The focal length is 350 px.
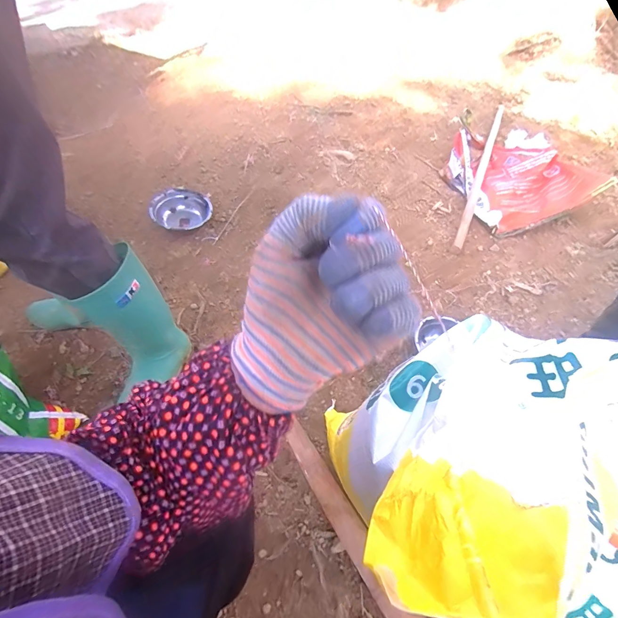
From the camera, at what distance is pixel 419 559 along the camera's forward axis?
19.6cm

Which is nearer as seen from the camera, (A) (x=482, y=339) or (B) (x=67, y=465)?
(B) (x=67, y=465)

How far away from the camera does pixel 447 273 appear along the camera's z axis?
117.5 cm

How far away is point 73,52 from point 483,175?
1869 millimetres

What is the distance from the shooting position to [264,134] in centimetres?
147.6

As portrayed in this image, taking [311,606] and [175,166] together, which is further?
[175,166]

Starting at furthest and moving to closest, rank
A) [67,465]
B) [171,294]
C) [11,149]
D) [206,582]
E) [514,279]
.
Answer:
[514,279], [171,294], [11,149], [206,582], [67,465]

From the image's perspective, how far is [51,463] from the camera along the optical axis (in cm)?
18.6

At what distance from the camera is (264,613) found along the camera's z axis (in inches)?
23.24

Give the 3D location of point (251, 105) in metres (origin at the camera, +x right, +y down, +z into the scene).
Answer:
(-0.262, -0.909, 1.620)

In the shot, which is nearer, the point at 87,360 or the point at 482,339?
the point at 482,339

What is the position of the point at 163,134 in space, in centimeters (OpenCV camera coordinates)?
(-56.5, -67.3, 138.2)

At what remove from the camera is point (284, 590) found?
2.024 ft

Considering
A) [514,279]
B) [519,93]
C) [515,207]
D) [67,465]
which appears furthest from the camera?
[519,93]

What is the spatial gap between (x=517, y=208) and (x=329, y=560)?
1330 mm

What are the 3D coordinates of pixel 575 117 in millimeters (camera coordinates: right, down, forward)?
(1498, -1073, 2085)

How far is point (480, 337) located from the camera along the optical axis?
0.39 meters

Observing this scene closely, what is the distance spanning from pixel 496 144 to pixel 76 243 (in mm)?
1815

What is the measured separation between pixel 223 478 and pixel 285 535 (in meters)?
0.57

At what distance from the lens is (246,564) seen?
0.40 metres

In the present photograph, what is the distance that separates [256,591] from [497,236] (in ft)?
4.23

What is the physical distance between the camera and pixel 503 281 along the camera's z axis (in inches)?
46.71

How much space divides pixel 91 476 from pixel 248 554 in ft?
0.96
